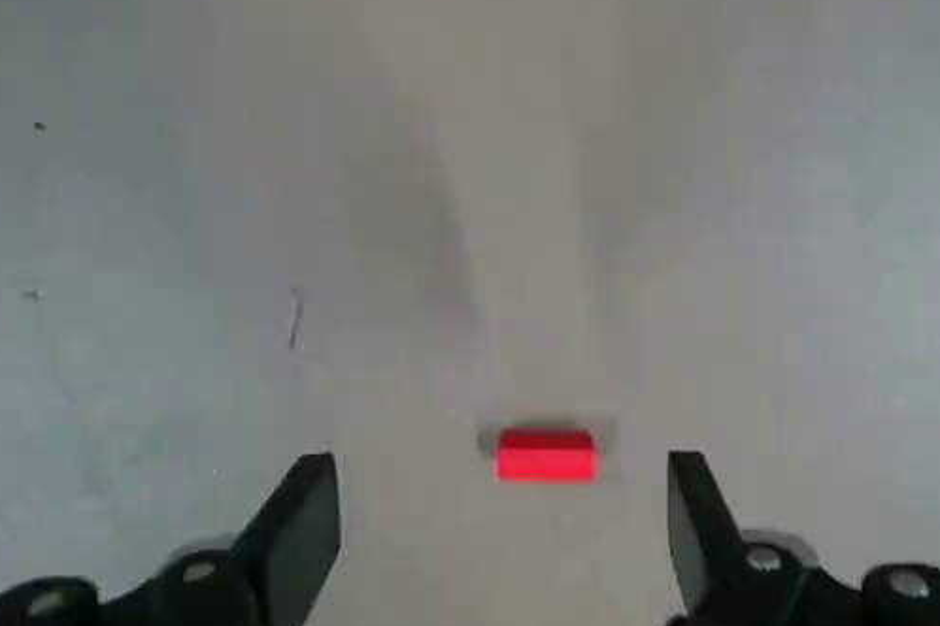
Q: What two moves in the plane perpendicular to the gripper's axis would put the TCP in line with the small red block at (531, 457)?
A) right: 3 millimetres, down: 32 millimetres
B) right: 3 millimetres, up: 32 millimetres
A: A
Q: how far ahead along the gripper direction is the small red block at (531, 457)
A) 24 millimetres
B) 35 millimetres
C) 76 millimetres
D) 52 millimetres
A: C
